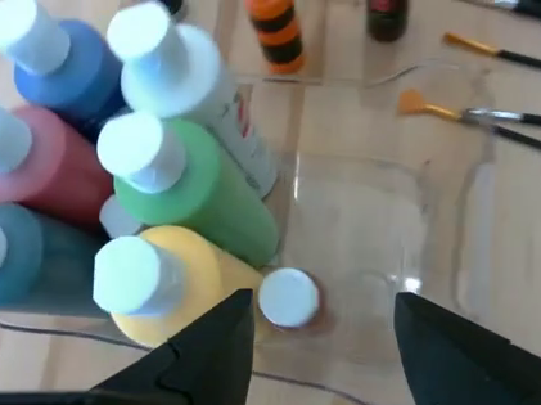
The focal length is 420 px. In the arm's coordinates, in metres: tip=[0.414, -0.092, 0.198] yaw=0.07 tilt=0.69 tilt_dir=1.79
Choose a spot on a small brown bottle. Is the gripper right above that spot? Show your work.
Small brown bottle: at (287, 298)
Spot straight below the gripper: (338, 351)
Offset right in the picture ≈ -0.021 m
Offset up in the picture ≈ 0.017 m
Picture right, in the arm's axes = (cos(yaw), sin(yaw)) = (cos(0.07), sin(0.07)) = (0.998, 0.070)
Picture up, in the arm's axes = (-sin(yaw), cos(yaw)) = (-0.070, 0.998)
Move = offset right * picture right + offset up * picture up = -0.021 * (0.998, 0.070) + 0.017 * (-0.070, 0.998) = (-0.022, 0.015) m
New position = tip + move = (0.414, -0.092) + (-0.022, 0.015) = (0.392, -0.077) m
Length of the move = sqrt((-0.022)^2 + 0.015^2) = 0.027 m
Lined up (within 0.02 m)? 0.027 >= 0.02, so no
